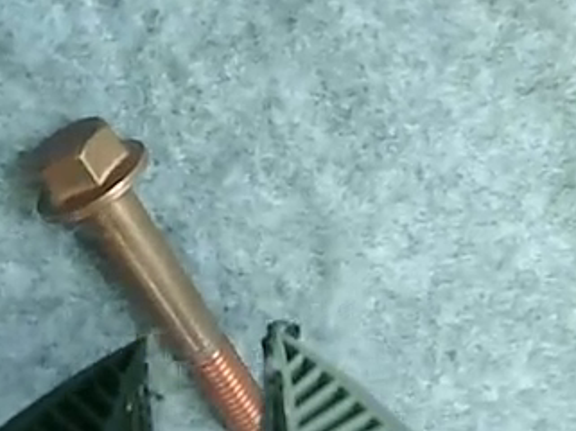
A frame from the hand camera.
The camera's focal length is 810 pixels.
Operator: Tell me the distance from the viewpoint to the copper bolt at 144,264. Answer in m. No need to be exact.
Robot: 0.14
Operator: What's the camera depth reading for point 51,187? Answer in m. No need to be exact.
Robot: 0.13
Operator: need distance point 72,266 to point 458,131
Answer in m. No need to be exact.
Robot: 0.08
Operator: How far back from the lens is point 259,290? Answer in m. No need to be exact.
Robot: 0.16
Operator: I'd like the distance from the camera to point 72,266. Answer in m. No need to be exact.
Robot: 0.14
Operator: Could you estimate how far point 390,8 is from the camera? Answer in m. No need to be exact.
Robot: 0.15
